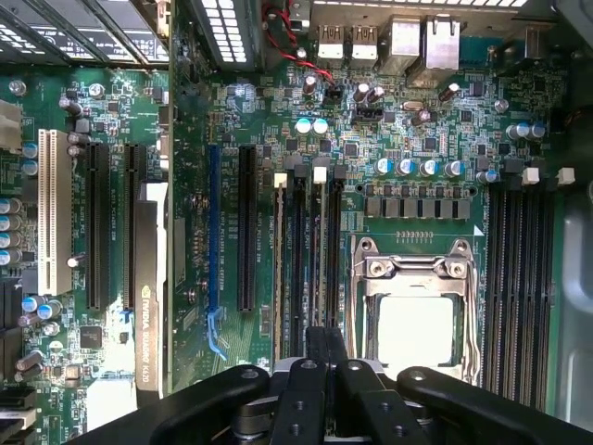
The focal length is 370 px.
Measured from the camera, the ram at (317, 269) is 20.5cm away.
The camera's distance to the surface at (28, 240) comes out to 19.8cm.
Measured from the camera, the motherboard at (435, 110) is 20.8cm away.
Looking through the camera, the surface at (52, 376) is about 20.3cm away.
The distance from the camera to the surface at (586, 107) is 19.9cm.
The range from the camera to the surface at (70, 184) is 19.7cm.
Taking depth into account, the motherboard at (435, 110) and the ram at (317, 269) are 11.3cm apart.
